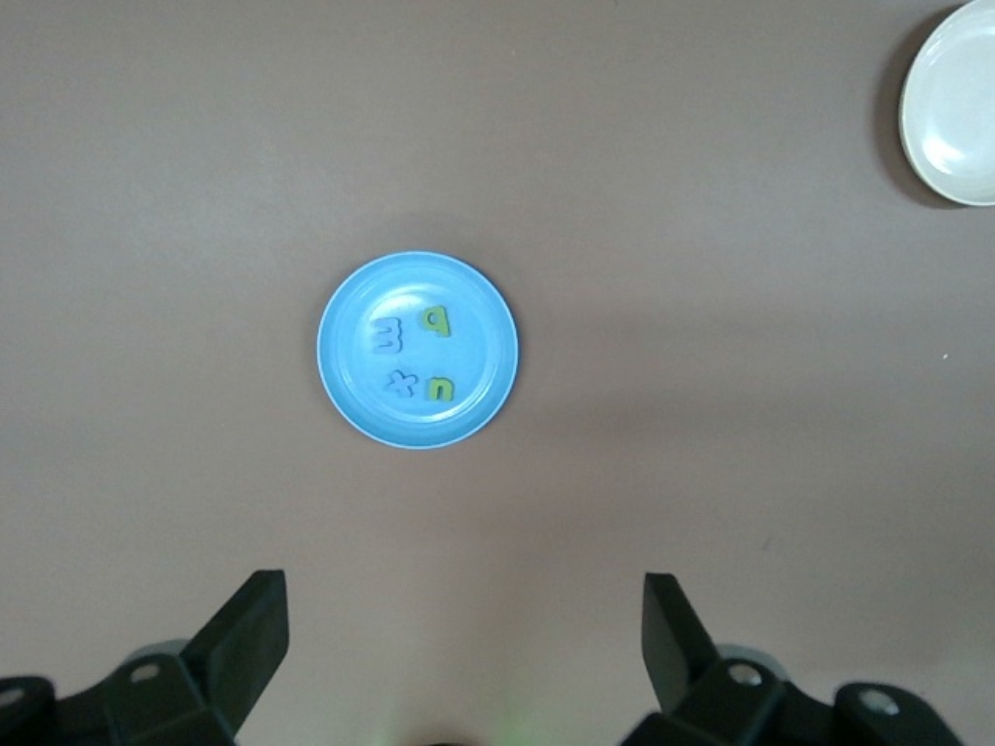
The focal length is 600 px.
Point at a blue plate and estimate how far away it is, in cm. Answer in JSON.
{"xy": [415, 333], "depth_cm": 61.9}
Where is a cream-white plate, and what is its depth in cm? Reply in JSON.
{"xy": [949, 94], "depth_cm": 61.0}
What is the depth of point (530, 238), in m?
0.615
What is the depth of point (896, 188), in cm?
63.5
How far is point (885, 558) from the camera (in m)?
0.718
